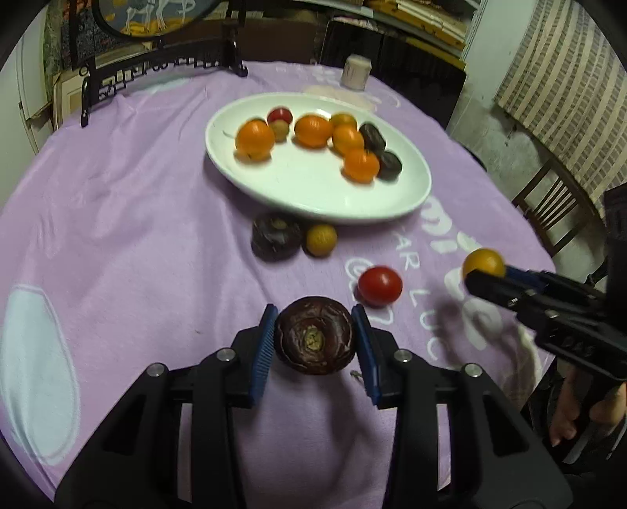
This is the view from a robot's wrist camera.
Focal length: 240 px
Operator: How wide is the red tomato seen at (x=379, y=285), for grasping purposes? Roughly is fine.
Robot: Just about 3 centimetres.
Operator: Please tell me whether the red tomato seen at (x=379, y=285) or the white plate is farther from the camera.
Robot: Looks like the white plate.
